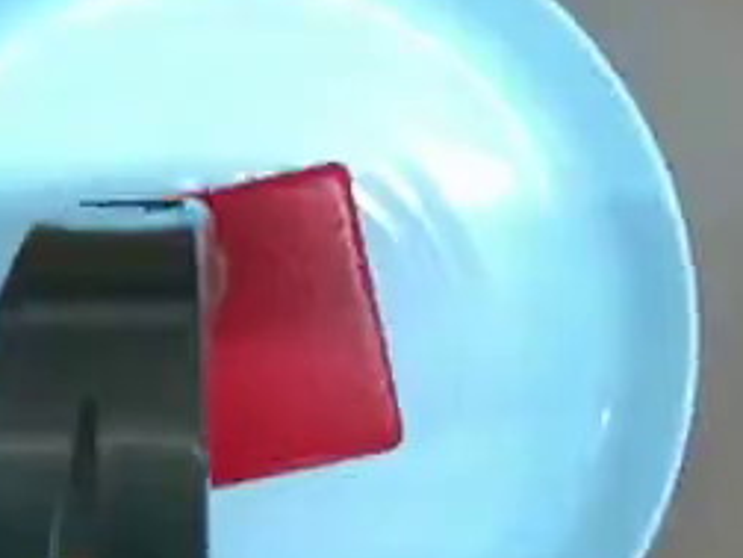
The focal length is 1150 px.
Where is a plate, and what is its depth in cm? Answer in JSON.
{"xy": [505, 143], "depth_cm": 23.3}
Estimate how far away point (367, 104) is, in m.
0.233
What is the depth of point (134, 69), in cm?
23.1
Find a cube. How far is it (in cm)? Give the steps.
Location: (305, 320)
Edge pixels: (257, 182), (311, 467)
Size in pixels = √((311 − 257)² + (467 − 182)²) = 290 px
Real size ≈ 4.8 cm
Distance from the camera = focal length × real size / size in pixels = 1150 × 4.8 / 290 = 19.0 cm
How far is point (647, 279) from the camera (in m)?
0.232
